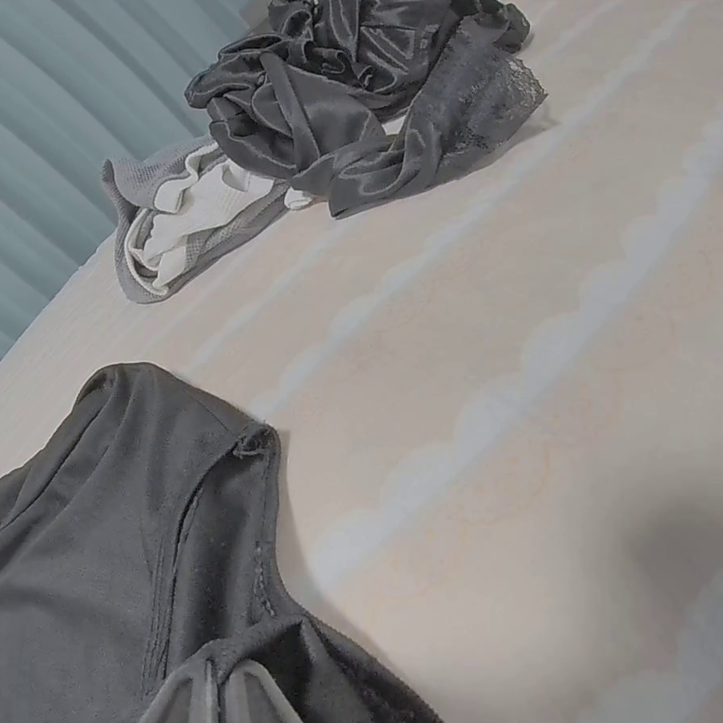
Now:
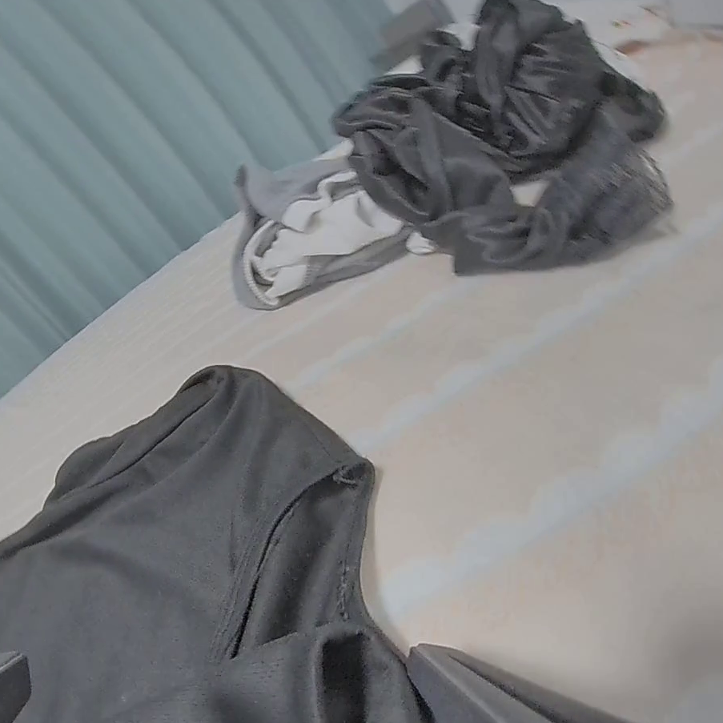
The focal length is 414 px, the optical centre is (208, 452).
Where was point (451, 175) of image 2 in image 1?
[314, 121]
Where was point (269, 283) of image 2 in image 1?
[153, 273]
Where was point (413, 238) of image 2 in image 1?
[288, 194]
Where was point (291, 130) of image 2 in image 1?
[168, 126]
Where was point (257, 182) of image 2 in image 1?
[124, 173]
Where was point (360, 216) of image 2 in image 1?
[230, 184]
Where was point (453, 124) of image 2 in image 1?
[309, 73]
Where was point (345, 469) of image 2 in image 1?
[245, 441]
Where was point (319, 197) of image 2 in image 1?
[187, 174]
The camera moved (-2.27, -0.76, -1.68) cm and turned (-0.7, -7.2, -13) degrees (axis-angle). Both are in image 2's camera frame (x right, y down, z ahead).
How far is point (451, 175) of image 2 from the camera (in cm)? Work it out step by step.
Match in image 1: (314, 121)
Lens distortion: too large to triangulate
Depth by eye: about 22.5 cm
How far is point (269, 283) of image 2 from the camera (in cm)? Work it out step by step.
Match in image 1: (153, 273)
Lens distortion: too large to triangulate
Depth by eye: about 35.7 cm
